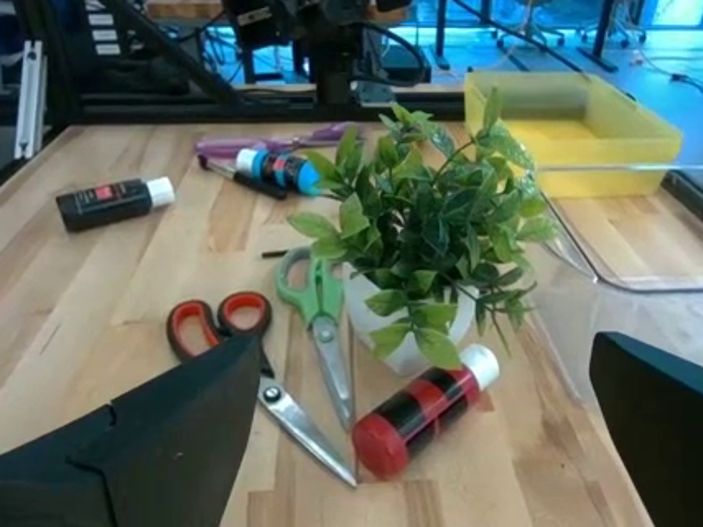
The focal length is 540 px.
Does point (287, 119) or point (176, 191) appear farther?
point (287, 119)

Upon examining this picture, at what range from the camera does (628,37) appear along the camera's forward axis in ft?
14.87

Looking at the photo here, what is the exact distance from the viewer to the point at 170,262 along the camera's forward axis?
47.1 cm

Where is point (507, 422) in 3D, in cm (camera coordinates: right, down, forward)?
(9.6, 9.7, 32.0)

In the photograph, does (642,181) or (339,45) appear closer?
(642,181)

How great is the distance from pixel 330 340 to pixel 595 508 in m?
0.19

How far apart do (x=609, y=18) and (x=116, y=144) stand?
4.93m

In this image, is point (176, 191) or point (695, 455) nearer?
point (695, 455)

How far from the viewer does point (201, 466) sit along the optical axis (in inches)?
3.18

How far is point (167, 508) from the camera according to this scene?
0.234ft

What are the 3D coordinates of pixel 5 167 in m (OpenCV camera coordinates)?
(-0.391, -0.109, 0.632)

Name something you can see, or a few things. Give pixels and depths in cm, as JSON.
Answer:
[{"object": "red-and-black tube", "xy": [422, 414], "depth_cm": 28.9}]

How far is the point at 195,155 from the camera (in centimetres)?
66.0

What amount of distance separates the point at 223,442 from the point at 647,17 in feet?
17.99

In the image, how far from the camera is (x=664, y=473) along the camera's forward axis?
81mm

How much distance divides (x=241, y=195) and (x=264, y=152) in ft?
0.17

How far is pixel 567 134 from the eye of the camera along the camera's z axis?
71.0cm

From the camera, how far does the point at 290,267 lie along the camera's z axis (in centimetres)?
46.1
